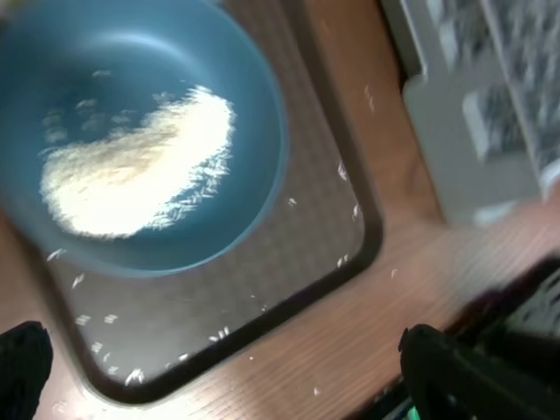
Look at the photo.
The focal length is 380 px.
If the gripper shifted slightly left, as seen from its camera, would its distance to the rice become smaller or larger?
A. smaller
B. larger

A

If someone wants the gripper to touch the rice, which way, left or right, should they move it in the camera's view?
A. left
B. right

A

